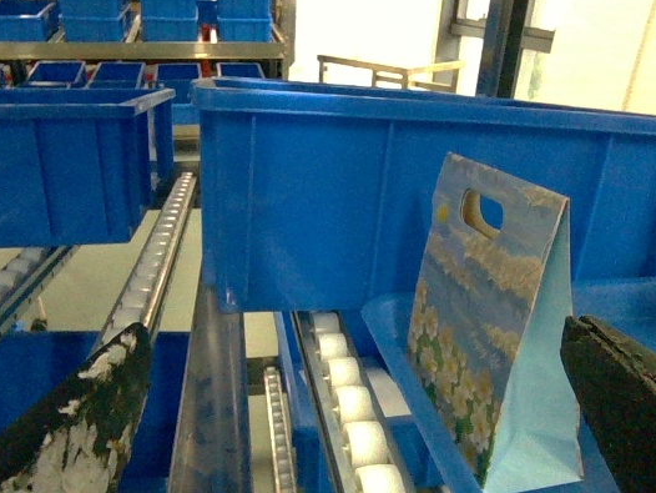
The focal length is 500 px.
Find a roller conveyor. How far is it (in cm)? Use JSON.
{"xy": [351, 414], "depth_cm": 32.4}
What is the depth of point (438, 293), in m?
0.311
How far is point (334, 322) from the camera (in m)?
0.437
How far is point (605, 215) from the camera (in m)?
0.451
